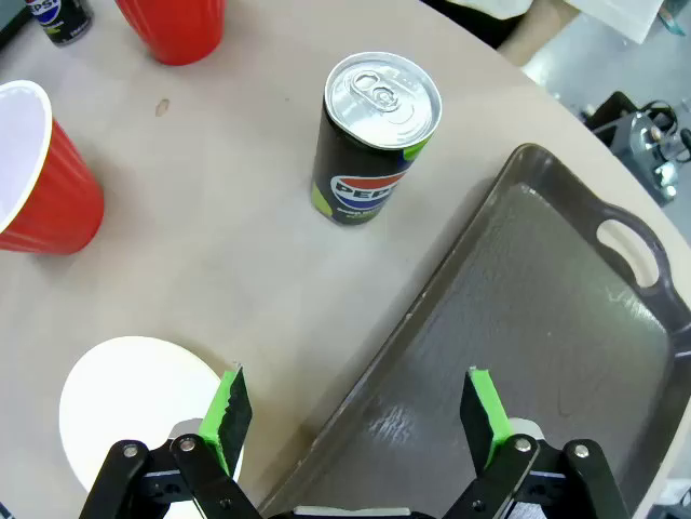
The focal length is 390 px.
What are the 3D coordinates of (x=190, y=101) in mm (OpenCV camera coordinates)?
(-118, -126, 262)

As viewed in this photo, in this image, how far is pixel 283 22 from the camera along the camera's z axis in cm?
28.4

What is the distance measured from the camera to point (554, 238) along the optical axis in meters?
0.277

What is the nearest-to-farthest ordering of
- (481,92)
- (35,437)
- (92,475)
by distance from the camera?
1. (92,475)
2. (35,437)
3. (481,92)

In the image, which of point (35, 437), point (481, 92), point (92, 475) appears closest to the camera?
point (92, 475)

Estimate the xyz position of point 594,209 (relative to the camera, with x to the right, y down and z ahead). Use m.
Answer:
(0.197, -0.046, 0.266)

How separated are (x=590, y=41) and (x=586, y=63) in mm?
193

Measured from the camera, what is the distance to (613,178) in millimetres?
301

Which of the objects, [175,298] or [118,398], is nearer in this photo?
[118,398]

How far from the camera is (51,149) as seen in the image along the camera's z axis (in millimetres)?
148

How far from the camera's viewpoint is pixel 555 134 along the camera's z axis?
30.0 cm

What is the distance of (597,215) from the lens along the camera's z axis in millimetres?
267

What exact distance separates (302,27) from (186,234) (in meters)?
0.196

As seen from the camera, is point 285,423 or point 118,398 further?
point 285,423

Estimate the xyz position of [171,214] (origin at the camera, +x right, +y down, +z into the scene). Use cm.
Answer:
(-11.9, -3.6, 24.8)

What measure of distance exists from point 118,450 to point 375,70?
16.8 centimetres

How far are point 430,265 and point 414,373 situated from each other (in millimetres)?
74

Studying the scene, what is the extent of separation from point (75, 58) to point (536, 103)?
1.378 feet

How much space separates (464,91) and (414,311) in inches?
7.61

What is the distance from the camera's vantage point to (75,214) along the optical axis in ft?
0.646

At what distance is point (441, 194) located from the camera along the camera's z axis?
0.274m

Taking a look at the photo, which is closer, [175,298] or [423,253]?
[175,298]

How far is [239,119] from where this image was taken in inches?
10.41
